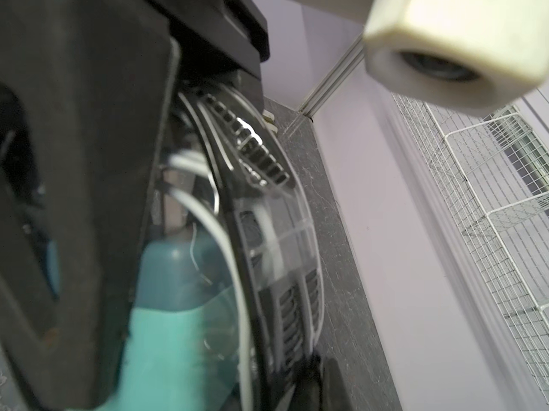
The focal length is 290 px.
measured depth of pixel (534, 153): 15.7 inches
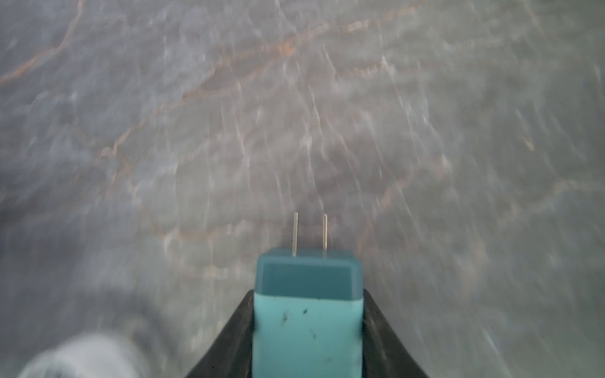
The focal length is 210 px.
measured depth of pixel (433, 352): 3.8 inches
